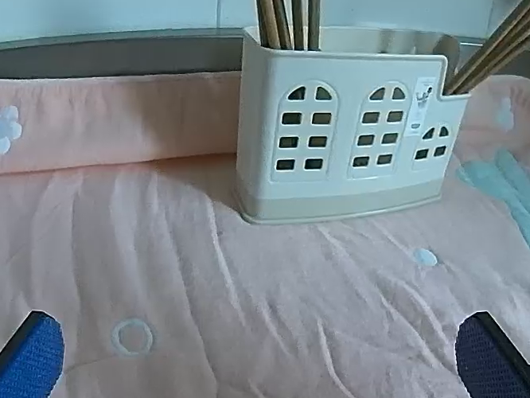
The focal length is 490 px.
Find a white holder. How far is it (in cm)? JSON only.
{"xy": [349, 129], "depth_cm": 36.0}
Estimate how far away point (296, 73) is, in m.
0.33
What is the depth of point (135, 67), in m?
0.42
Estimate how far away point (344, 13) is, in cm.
47.7
